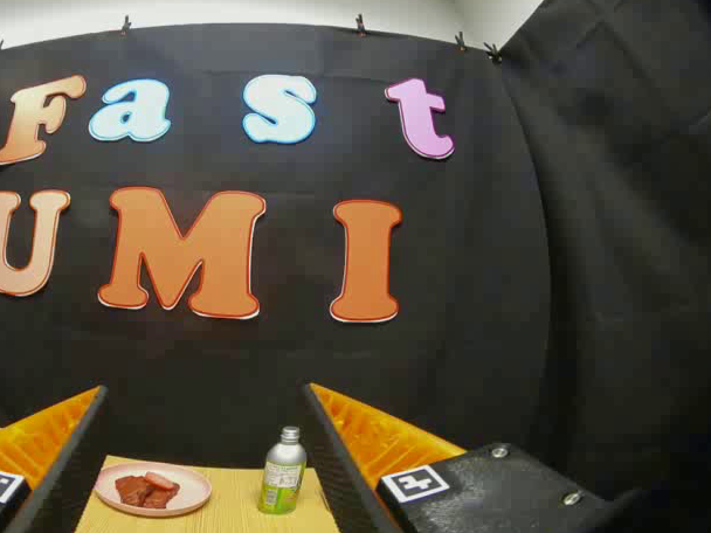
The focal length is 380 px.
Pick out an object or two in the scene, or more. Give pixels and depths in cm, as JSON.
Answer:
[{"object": "small green-labelled metal bottle", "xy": [282, 472], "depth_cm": 48.2}]

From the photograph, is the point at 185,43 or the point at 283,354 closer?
the point at 283,354

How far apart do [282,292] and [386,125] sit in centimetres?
58.5

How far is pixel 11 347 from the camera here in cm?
65.9

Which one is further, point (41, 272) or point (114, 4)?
point (114, 4)

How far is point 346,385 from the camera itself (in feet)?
2.74

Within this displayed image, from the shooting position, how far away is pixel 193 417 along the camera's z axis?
0.74 metres

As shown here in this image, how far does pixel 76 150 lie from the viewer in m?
0.77

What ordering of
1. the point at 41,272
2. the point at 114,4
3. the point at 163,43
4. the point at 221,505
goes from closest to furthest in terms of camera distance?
the point at 221,505 → the point at 41,272 → the point at 163,43 → the point at 114,4

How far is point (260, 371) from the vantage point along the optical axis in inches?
31.17

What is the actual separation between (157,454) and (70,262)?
57.4 cm

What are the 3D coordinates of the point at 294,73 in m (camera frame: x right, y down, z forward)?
(-0.137, -0.643, 0.985)

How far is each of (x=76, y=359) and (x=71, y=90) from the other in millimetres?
909

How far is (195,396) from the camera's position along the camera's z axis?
74.7 centimetres

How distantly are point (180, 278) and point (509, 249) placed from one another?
84.0 centimetres

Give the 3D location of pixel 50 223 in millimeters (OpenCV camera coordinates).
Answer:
(-735, -112, 718)

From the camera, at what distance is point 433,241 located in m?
0.95

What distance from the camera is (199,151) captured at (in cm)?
84.8
